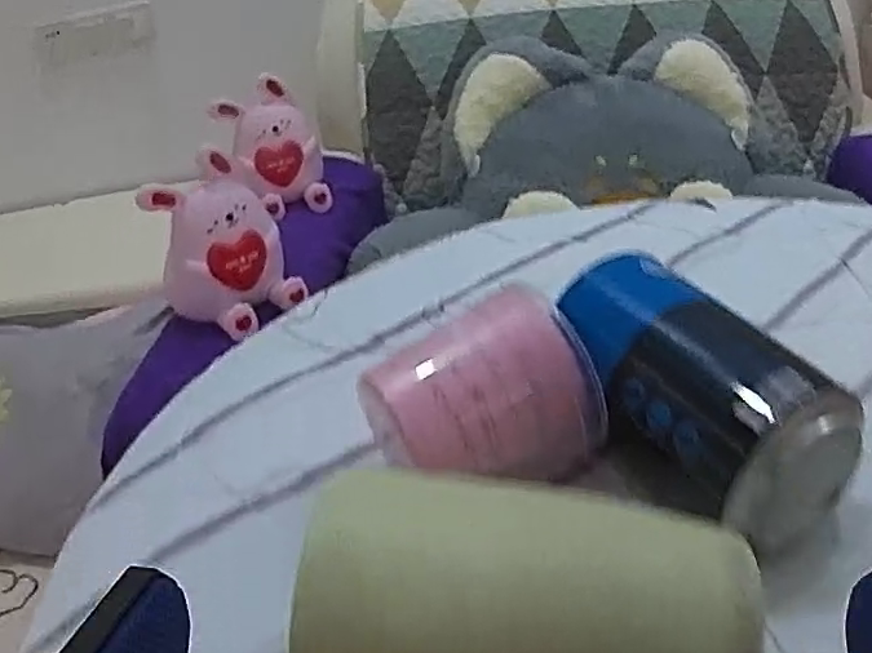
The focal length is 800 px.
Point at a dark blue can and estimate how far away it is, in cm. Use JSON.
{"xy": [756, 429], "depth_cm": 22.4}
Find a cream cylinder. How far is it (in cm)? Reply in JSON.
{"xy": [504, 632], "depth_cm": 16.1}
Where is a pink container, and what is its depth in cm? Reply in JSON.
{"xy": [498, 394], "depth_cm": 26.1}
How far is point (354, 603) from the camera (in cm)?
16.1
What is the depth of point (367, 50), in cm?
101.0
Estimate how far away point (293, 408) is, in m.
0.335
